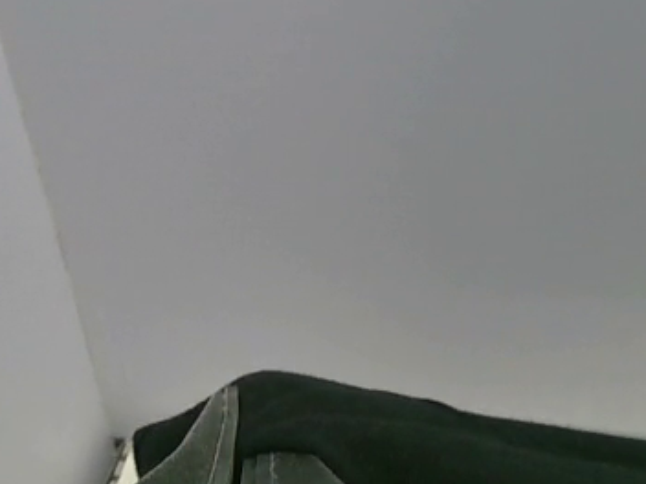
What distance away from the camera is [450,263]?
658 mm

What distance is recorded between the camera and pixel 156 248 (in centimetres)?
69.2

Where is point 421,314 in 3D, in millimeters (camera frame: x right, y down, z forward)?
(94, 71, 694)

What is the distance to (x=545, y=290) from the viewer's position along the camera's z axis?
0.661 m

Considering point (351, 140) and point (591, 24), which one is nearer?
point (591, 24)

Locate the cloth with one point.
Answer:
(520, 479)

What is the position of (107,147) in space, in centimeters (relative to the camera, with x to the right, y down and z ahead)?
(-19.0, -8.2, 63.6)

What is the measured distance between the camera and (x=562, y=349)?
2.279 feet

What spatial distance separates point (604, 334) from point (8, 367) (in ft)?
1.781

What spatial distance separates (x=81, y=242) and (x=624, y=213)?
1.622 ft

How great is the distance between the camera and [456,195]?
62.0 centimetres

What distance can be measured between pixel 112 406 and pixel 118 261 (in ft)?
0.721

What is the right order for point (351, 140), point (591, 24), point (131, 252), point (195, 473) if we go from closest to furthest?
point (195, 473) < point (591, 24) < point (351, 140) < point (131, 252)

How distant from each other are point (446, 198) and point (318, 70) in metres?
0.153

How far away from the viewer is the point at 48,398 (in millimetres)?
681

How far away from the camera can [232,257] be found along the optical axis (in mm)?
685

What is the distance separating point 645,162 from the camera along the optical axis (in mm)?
583

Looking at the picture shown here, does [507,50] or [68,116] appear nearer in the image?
[507,50]
